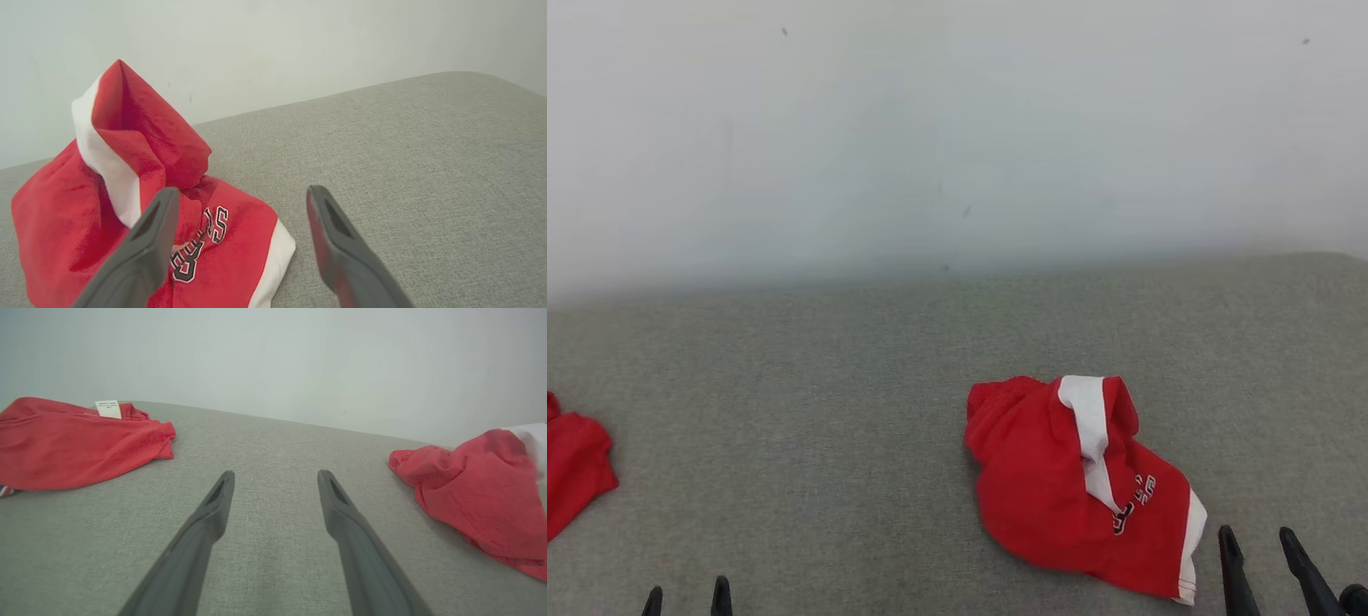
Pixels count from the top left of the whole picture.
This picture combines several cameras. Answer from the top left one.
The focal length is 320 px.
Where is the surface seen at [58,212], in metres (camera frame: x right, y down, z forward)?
(-0.127, 0.034, 0.177)

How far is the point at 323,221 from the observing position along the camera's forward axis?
0.091m

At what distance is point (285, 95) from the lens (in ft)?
2.108

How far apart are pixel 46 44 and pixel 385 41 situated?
24.39 inches

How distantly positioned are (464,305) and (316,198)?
13.8 centimetres

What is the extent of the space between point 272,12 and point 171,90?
235mm

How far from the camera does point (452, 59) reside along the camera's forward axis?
626 mm

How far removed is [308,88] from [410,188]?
16.31 inches

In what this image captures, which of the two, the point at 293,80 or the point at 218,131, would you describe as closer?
the point at 218,131

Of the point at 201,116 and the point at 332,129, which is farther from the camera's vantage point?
the point at 201,116

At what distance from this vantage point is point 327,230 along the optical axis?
87 millimetres

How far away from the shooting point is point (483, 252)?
198 millimetres

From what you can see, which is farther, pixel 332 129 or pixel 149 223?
pixel 332 129

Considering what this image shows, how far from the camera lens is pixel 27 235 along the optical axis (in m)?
0.175

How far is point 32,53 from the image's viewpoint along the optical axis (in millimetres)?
573

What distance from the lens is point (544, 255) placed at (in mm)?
190

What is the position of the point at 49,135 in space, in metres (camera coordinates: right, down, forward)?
(-0.472, -0.041, 0.643)

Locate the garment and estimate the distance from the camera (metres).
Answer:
(66, 235), 0.174 metres
